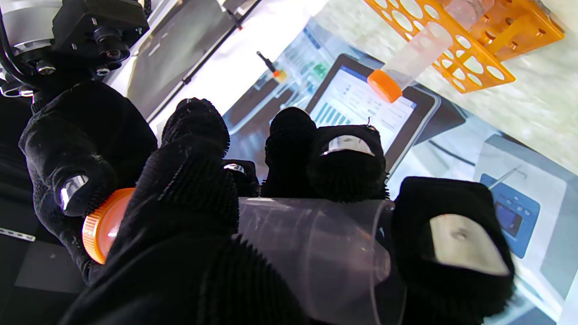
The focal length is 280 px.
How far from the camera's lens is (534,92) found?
0.31 meters

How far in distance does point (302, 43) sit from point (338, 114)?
1.293ft

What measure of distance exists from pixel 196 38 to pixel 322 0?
120.6 centimetres

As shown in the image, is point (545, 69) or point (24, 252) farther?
point (24, 252)

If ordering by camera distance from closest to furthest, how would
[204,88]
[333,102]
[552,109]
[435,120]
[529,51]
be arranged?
[529,51]
[552,109]
[435,120]
[333,102]
[204,88]

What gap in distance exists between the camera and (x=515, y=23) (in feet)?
0.74

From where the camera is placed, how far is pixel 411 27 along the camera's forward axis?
11.52 inches

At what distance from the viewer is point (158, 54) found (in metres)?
2.00

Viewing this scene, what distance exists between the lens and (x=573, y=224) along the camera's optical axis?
473 millimetres

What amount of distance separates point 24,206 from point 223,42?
2.09 m

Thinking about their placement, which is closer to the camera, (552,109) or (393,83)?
(393,83)

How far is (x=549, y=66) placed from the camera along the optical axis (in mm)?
262

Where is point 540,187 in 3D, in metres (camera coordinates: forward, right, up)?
(0.521, 0.470, -0.047)

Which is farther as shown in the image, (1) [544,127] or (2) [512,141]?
(2) [512,141]

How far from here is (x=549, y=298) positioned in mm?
443

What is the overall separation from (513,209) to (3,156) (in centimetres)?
316.0

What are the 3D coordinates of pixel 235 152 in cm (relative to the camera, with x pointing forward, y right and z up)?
(104.4, -20.6, 4.0)

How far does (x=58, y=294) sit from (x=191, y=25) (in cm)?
212.9

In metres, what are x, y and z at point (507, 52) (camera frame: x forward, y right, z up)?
(0.272, 0.216, 0.109)

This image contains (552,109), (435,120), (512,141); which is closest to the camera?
(552,109)

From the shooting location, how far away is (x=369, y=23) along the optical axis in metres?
0.57

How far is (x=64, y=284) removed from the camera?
6.475 ft

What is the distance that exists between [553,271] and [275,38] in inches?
44.24
